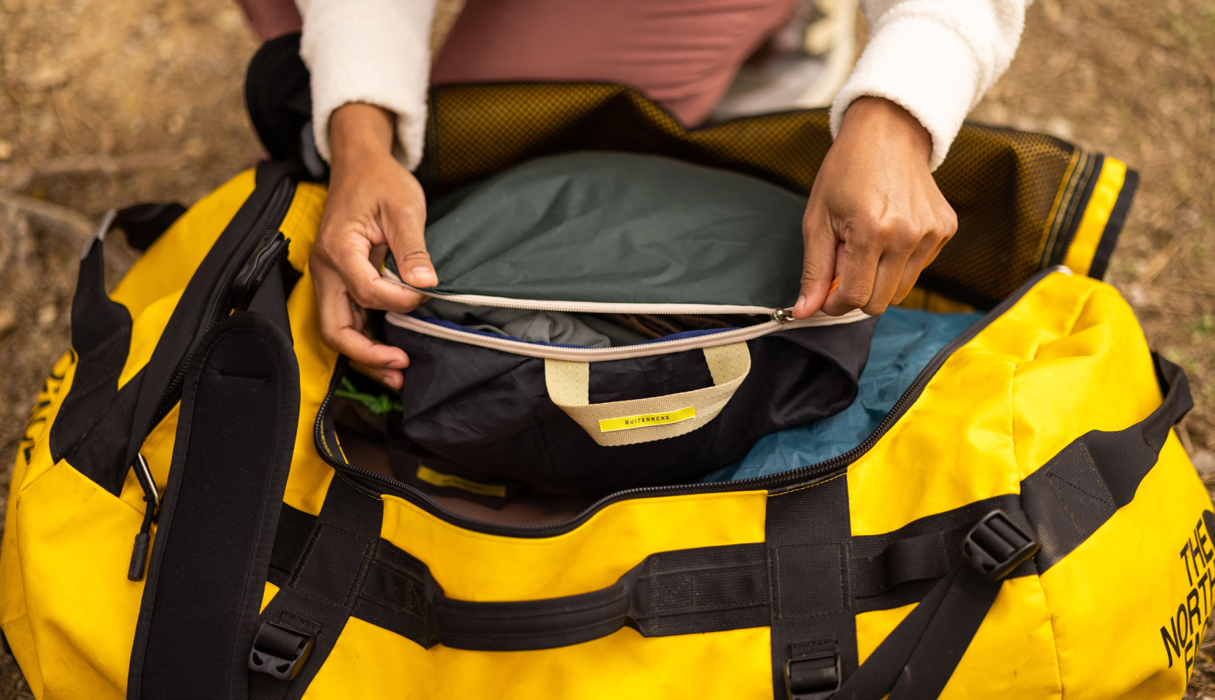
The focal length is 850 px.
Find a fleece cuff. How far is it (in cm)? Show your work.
Location: (918, 77)
Edges: (857, 61), (978, 94)
Size in the image = √((978 − 857)² + (94 − 61)²) = 125 px
Physical size ≈ 8.3 cm
Distance = focal length × physical size / size in the image = 850 × 8.3 / 125 = 56.4 cm
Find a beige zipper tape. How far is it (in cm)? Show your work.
Location: (614, 353)
Edges: (391, 323), (865, 316)
Size in the image = √((865 − 391)² + (323 − 316)²) = 474 px
Physical size ≈ 30.4 cm
Distance = focal length × physical size / size in the image = 850 × 30.4 / 474 = 54.5 cm
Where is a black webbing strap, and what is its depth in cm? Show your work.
Location: (659, 588)
Edges: (276, 582), (1029, 570)
Size in the image = √((1029 − 276)² + (582 − 570)²) = 753 px
Physical size ≈ 46.8 cm
Distance = focal length × physical size / size in the image = 850 × 46.8 / 753 = 52.8 cm
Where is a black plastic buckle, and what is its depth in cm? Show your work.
Location: (998, 546)
Edges: (962, 555), (1036, 537)
Size in the image = √((1036 − 962)² + (555 − 537)²) = 76 px
Physical size ≈ 4.2 cm
Distance = focal length × physical size / size in the image = 850 × 4.2 / 76 = 47.0 cm
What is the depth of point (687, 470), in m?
0.611
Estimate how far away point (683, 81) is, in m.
0.785
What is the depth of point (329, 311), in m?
0.591
